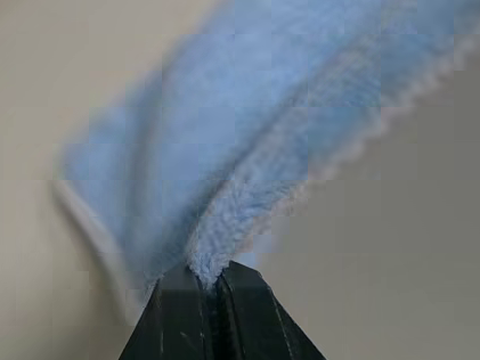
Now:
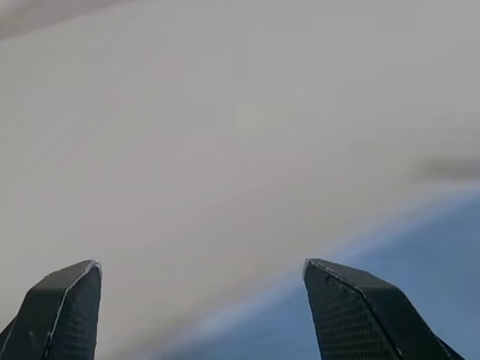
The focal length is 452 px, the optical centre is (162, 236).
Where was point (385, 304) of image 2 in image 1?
on the gripper
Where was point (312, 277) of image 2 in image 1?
on the gripper
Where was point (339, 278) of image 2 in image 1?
on the gripper
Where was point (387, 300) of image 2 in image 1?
on the gripper
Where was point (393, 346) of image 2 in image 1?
on the gripper
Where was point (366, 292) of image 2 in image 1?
on the gripper
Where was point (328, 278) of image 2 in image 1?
on the gripper
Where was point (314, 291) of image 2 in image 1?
on the gripper
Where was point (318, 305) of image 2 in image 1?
on the gripper
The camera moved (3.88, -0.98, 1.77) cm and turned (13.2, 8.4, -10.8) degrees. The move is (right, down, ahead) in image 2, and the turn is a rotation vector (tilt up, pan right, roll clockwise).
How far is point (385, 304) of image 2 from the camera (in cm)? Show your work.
In image 1: it moves with the camera, so can't triangulate
Depth by eye ≈ 7.3 cm
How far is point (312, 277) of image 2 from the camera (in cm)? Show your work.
In image 1: it moves with the camera, so can't triangulate
Depth by eye ≈ 9.8 cm
